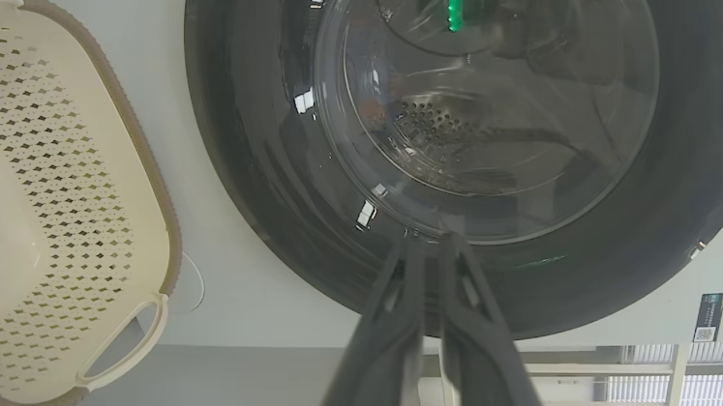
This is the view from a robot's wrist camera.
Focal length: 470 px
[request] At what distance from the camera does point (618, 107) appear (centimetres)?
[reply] Roughly 38.6 centimetres
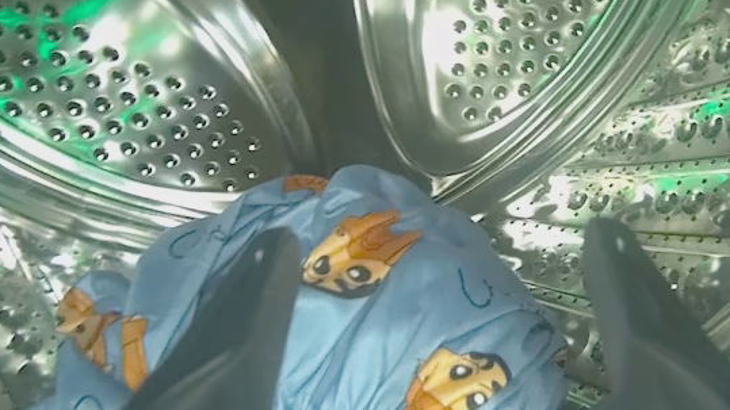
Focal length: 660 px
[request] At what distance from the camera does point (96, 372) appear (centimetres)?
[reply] Roughly 25.3 centimetres
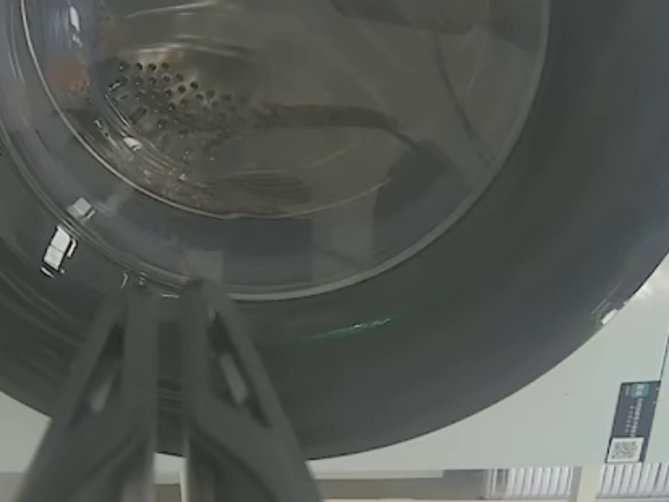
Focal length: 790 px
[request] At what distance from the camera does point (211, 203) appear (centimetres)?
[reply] Roughly 47.0 centimetres
